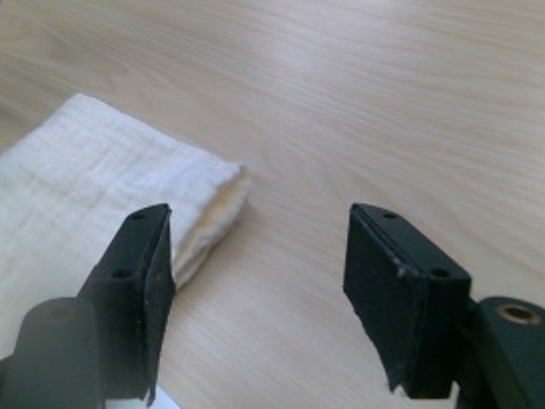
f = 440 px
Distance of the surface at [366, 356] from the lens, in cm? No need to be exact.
18 cm
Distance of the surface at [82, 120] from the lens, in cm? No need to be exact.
23 cm
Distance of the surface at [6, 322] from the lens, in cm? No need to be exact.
17 cm
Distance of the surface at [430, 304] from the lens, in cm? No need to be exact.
7 cm
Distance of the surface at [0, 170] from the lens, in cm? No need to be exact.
22 cm
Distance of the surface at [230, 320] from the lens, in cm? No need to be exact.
19 cm
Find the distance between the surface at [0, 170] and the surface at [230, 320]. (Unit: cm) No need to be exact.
15 cm
